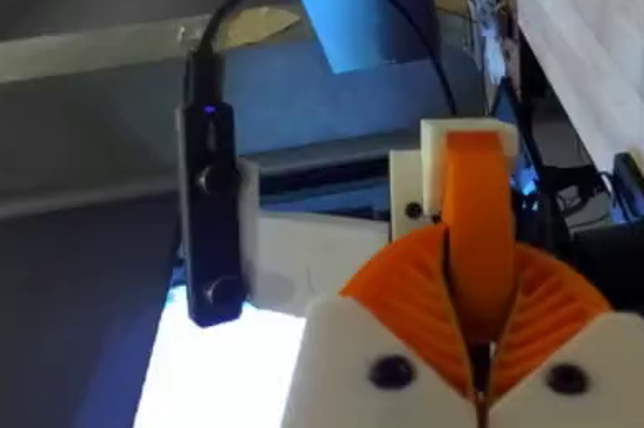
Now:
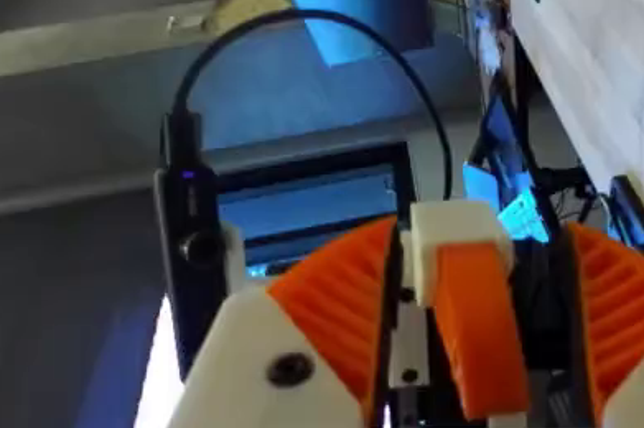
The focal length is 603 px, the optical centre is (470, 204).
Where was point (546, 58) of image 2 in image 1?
[550, 50]
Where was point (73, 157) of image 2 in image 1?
[79, 165]
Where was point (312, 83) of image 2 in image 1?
[317, 94]
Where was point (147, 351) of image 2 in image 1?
[146, 359]
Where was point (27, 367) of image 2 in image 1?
[25, 373]
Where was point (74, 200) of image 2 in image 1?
[79, 207]
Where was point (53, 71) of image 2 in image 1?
[63, 79]
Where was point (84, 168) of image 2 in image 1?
[90, 176]
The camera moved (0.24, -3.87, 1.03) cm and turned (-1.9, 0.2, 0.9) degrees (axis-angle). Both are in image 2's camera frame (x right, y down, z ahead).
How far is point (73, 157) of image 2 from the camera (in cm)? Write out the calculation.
Same point in image 1: (79, 165)
Lens distortion: small
Corrected for the turn = (79, 165) rotated by (1.9, -0.2, -0.9) degrees = (74, 151)
Parallax in y = 151 − 157 = -6 px, too small to triangulate
Estimated depth ≈ 395.7 cm
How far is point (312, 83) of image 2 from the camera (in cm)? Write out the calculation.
Same point in image 1: (317, 94)
Lens distortion: small
Corrected for the turn = (317, 94) rotated by (1.9, -0.2, -0.9) degrees = (312, 76)
Parallax in y = 76 − 83 = -7 px, too small to triangulate
Estimated depth ≈ 354.7 cm
